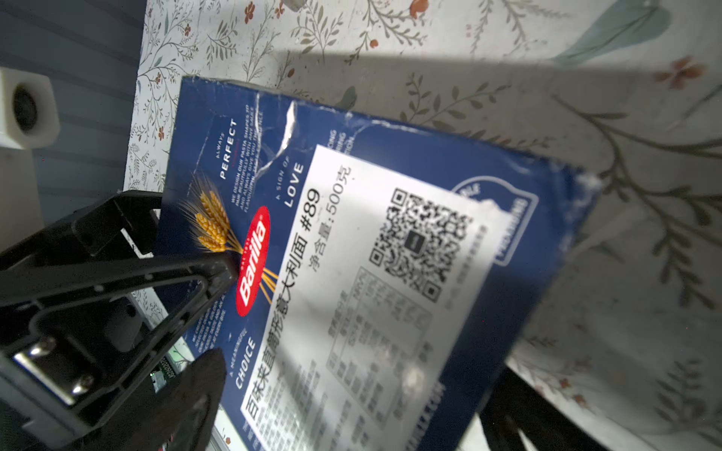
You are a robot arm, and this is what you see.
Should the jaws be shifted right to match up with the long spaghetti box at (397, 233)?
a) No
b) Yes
b
